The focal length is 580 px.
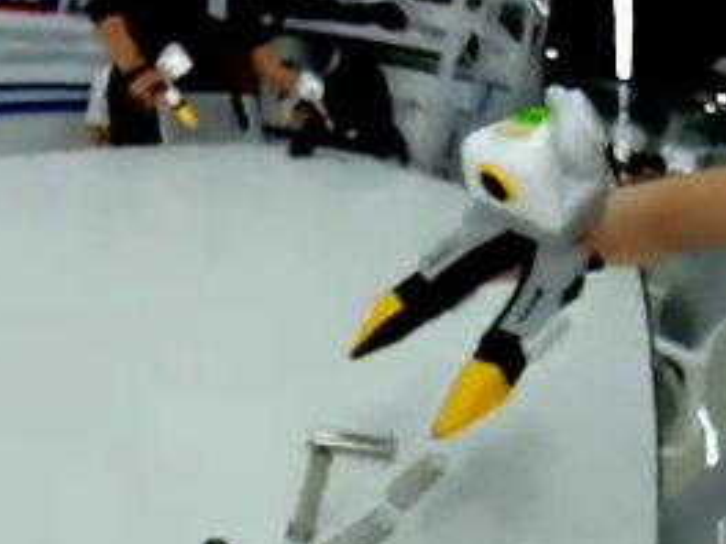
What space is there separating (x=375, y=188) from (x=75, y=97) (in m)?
1.666

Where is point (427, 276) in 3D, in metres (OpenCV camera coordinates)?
(0.042, 0.002, 0.373)

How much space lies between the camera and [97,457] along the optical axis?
304 mm

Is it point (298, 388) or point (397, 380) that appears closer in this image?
point (298, 388)

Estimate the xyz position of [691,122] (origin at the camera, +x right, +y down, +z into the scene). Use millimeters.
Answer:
(2964, -1370, 4491)

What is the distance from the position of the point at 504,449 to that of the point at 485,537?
108 millimetres

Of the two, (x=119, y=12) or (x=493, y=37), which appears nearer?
(x=119, y=12)

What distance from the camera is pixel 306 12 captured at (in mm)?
2466

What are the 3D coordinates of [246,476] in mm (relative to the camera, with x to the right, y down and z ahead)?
(-68, 122, 326)

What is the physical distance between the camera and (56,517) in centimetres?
24.9

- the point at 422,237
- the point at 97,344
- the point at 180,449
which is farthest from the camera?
the point at 422,237

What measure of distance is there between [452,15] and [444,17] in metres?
0.441

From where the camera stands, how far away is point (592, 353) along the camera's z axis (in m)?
0.677

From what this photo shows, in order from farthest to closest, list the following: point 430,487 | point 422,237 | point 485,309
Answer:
point 422,237 → point 485,309 → point 430,487

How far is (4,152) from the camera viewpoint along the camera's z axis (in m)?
2.060

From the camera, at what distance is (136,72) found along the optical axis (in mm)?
1272

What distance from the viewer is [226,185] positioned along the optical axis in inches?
42.51

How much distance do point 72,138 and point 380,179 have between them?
162.0cm

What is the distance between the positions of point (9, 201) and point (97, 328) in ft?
1.423

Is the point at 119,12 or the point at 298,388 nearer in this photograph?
the point at 298,388

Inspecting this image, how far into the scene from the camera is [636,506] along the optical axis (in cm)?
38.8

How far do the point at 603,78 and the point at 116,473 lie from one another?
5287 mm

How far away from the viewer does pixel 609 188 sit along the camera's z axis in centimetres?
33.3
